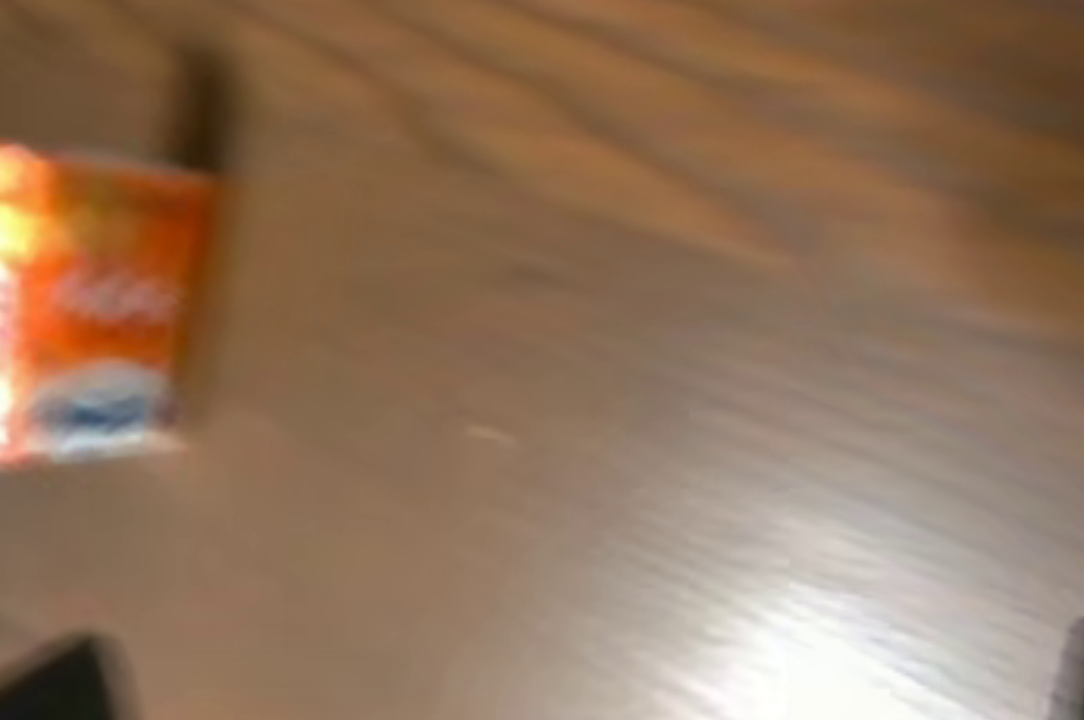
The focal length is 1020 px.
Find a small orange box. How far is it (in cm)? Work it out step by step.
Position in the image: (70, 226)
Edge pixels: (38, 457), (86, 158)
Apparent span = √((86 - 38)² + (457 - 158)²) = 303 px
Real span ≈ 7.3 cm
Depth = focal length · real span / apparent span = 1020 · 7.3 / 303 = 24.6 cm
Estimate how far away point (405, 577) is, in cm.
23.2
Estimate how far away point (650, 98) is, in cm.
19.4
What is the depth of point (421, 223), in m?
0.227
